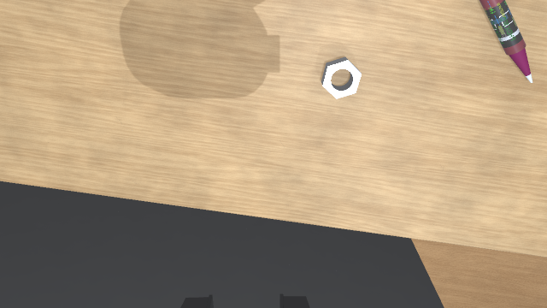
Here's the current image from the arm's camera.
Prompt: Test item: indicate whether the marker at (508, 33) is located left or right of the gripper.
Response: Right, I think.

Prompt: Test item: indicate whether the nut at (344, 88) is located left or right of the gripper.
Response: Right, I think.

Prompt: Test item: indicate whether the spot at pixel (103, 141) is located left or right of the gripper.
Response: Left, I think.

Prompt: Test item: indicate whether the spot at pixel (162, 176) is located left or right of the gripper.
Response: Left, I think.

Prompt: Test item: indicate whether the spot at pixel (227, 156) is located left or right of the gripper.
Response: Left, I think.

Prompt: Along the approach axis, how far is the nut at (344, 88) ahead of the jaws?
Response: I'd say 25.4 centimetres.

